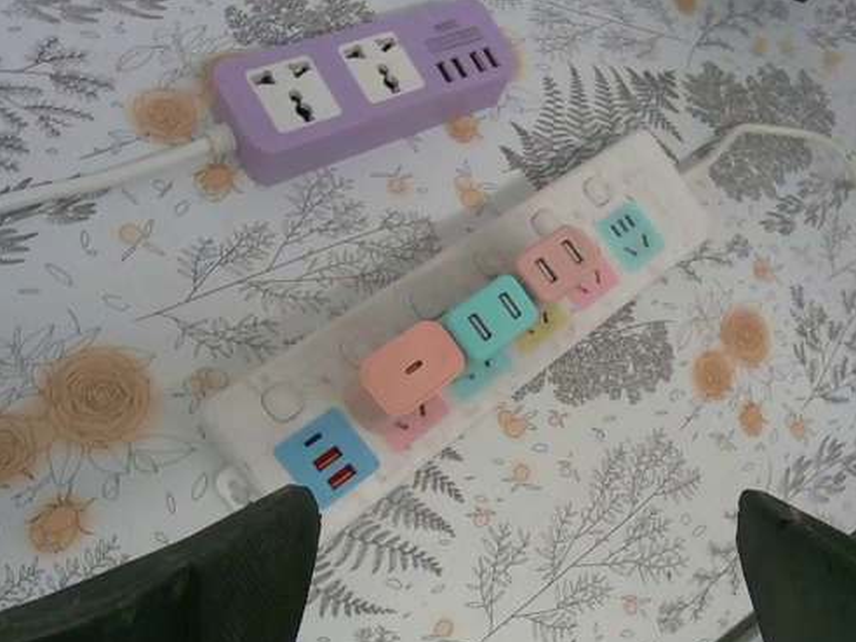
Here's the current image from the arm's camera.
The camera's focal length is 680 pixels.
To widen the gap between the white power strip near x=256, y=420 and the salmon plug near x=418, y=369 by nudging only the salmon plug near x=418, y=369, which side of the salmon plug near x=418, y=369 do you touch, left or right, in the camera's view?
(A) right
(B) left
B
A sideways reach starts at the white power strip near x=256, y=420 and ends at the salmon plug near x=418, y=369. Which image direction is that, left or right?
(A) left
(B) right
B
